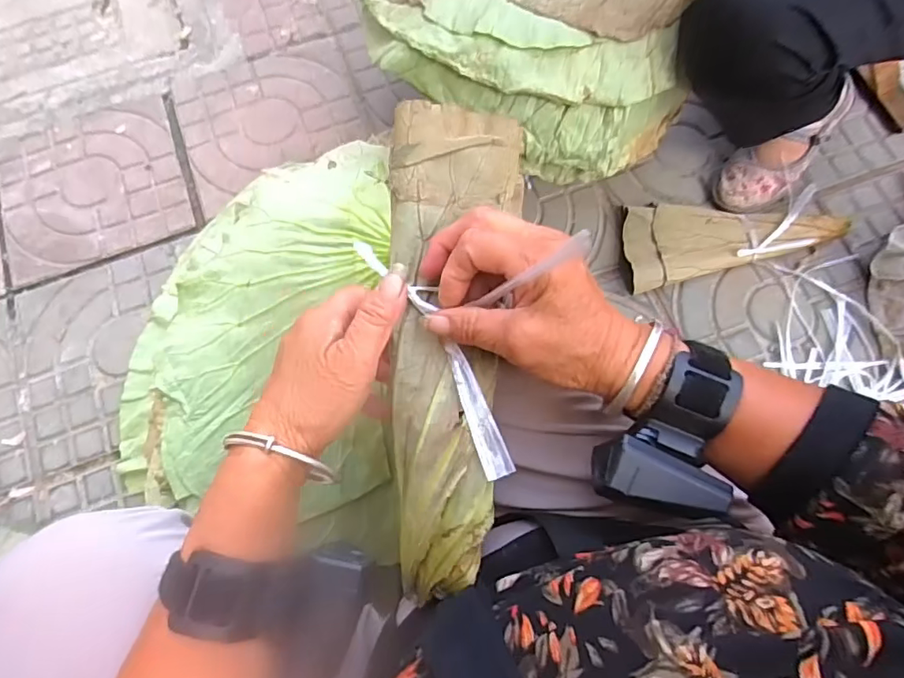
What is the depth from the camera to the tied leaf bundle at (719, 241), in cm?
75.9
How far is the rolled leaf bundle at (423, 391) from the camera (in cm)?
32.8
